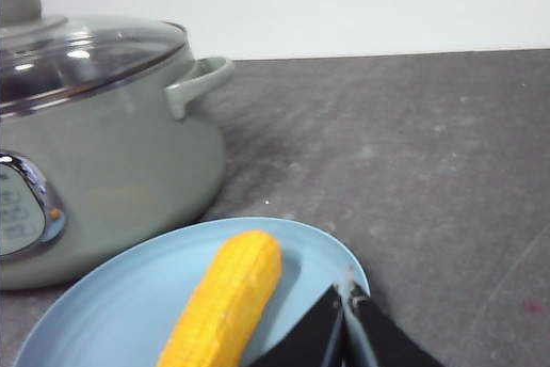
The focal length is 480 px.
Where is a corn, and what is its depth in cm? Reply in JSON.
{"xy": [200, 355], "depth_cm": 23.9}
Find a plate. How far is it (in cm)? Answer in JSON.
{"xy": [98, 339], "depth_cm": 30.0}
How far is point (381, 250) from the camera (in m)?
0.35
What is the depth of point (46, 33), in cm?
36.1
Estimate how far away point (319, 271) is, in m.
0.33
